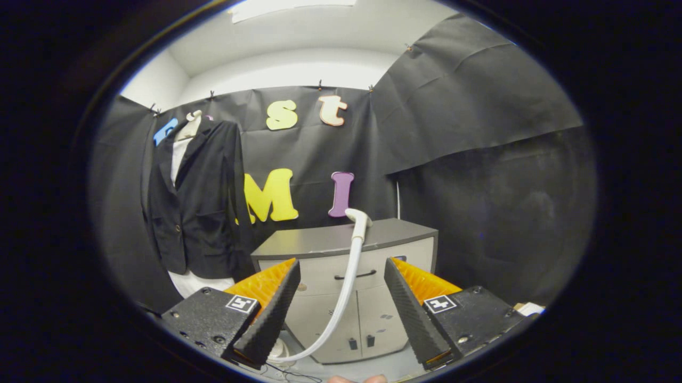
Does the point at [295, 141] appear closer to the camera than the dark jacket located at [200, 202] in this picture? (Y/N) N.
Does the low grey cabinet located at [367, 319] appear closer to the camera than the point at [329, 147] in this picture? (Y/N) Y.
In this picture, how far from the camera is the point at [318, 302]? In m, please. About 0.388 meters.
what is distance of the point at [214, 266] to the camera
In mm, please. The point at [214, 266] sits about 354 millimeters away.
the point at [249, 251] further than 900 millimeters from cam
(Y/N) N.
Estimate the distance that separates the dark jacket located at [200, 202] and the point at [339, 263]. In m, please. Just about 0.472 meters.
